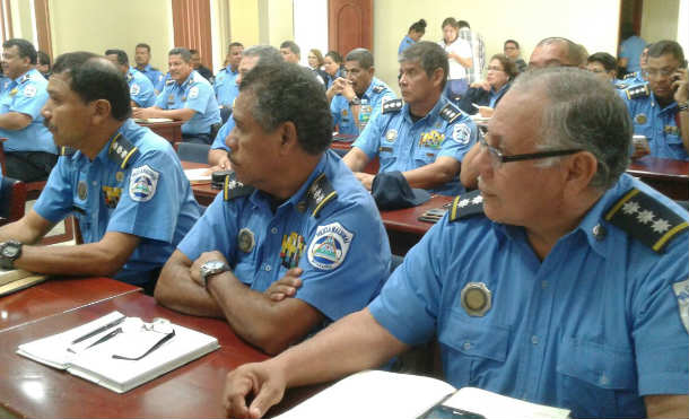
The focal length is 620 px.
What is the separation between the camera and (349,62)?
6.05 m

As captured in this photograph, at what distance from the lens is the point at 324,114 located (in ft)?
5.57

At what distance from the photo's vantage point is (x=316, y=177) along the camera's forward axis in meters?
1.72

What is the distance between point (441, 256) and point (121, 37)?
11.3 m

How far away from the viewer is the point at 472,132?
11.6 feet

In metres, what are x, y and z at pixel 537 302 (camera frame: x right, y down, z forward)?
(0.37, 0.18, 1.19)

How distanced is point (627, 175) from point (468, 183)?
162cm

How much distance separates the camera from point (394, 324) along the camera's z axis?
1307 millimetres

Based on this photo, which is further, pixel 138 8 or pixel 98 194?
pixel 138 8

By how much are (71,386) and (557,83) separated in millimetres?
1060

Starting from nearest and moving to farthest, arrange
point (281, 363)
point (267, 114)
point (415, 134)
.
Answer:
point (281, 363) < point (267, 114) < point (415, 134)

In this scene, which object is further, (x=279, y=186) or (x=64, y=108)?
(x=64, y=108)

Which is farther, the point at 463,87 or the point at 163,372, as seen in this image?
the point at 463,87

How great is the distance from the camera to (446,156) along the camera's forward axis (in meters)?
3.46

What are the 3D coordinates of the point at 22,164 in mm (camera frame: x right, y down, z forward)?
(-2603, -365, 5043)

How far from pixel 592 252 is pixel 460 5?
924 centimetres

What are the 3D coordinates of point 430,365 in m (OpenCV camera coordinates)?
(0.21, 0.38, 1.52)

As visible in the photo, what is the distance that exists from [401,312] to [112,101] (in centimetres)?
144

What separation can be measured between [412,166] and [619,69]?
6468 millimetres

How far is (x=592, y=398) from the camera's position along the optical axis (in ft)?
3.69

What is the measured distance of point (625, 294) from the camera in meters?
1.09

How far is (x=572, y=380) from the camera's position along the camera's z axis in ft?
3.73

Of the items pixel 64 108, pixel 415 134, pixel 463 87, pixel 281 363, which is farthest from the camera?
pixel 463 87
